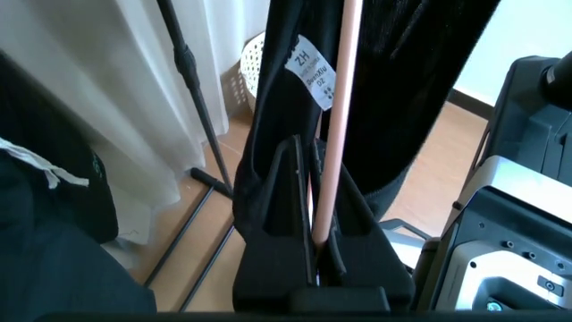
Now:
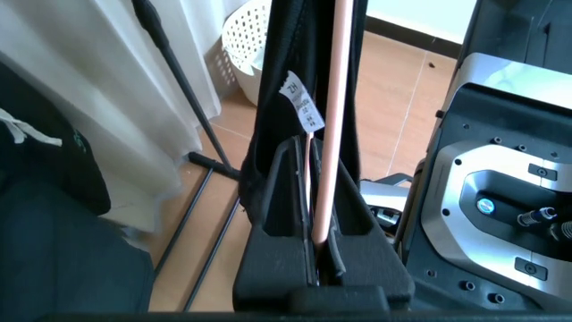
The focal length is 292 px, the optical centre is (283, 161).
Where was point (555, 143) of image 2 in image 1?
[562, 254]
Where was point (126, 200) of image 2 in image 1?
[125, 214]
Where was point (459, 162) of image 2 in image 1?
[474, 265]
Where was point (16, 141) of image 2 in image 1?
[50, 186]
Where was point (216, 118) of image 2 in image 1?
[223, 136]
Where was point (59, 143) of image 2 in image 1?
[86, 183]
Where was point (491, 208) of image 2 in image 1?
[498, 310]
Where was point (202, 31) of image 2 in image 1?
[222, 54]
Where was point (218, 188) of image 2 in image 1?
[216, 207]
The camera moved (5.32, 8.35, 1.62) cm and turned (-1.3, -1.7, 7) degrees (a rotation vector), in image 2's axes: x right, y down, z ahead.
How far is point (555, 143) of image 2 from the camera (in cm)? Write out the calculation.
In image 1: (562, 254)
Lens distortion: small
Without the rotation = (562, 254) rotated by (1.3, 1.7, -7) degrees = (587, 213)
Disparity in y = 213 - 143 = 70 px
Pixels from centre = 213 - 161 = 52 px
Depth = (focal length · move down - pixels from centre · move ahead) / disparity = (292 · 8.35 - 52 · 1.62) / 70 = (2438.2 - 84.24) / 70 = 2353.96 / 70 = 33.6 cm
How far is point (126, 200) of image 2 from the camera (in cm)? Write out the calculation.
In image 1: (125, 214)
Lens distortion: small
Without the rotation = (125, 214) rotated by (1.3, 1.7, -7) degrees = (144, 224)
Disparity in y = 224 - 200 = 24 px
Pixels from centre = 224 - 161 = 63 px
Depth = (focal length · move down - pixels from centre · move ahead) / disparity = (292 · 8.35 - 63 · 1.62) / 24 = (2438.2 - 102.06) / 24 = 2336.14 / 24 = 97.3 cm
